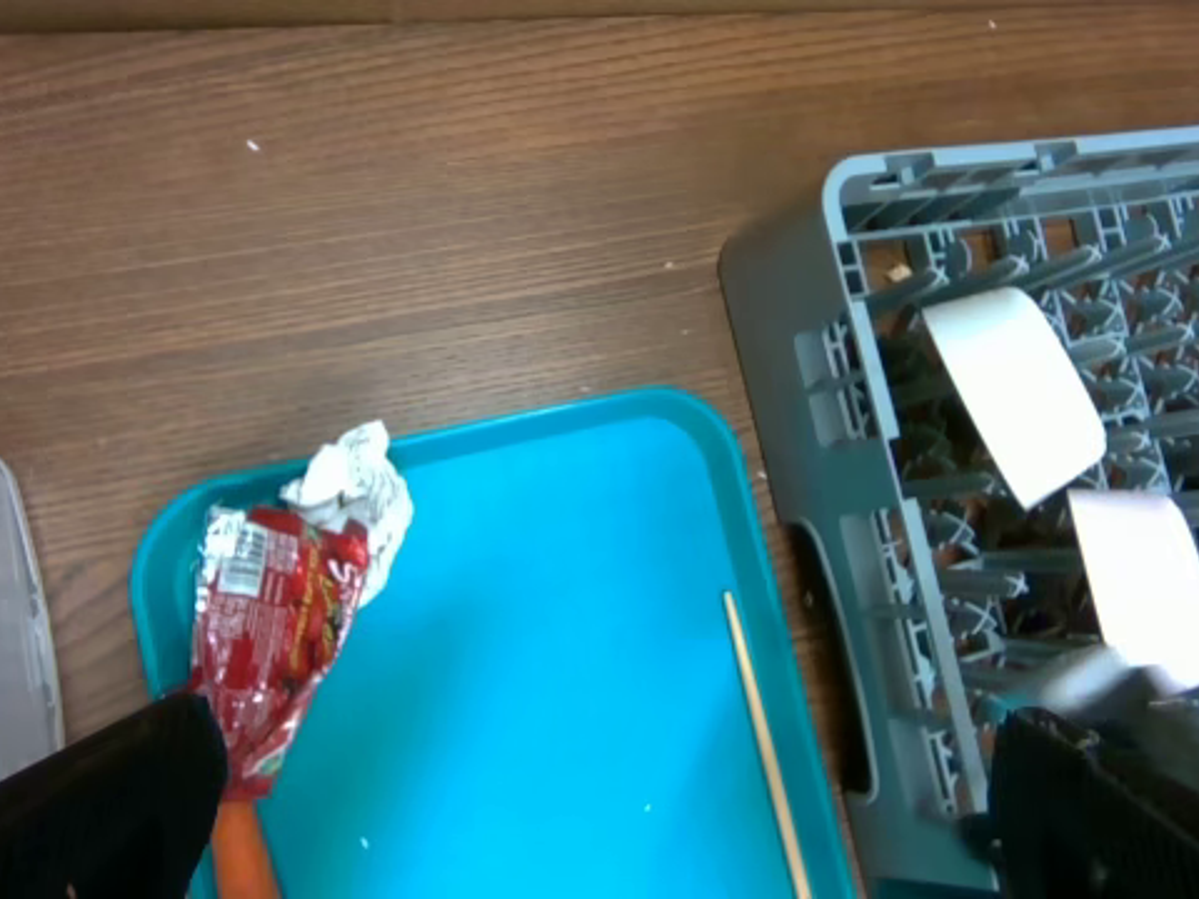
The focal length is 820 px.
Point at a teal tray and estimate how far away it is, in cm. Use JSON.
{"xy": [525, 762], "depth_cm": 40.4}
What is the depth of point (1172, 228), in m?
0.578
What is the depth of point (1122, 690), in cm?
25.0
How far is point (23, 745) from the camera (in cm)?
31.7
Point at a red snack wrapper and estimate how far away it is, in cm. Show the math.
Pixel: (283, 573)
Edge pixels: (243, 798), (293, 512)
Span in pixels = √((293 - 243)² + (798 - 512)²) = 290 px
Real span ≈ 12.4 cm
Distance from the camera = focal length · real span / span in pixels = 820 · 12.4 / 290 = 35.1 cm
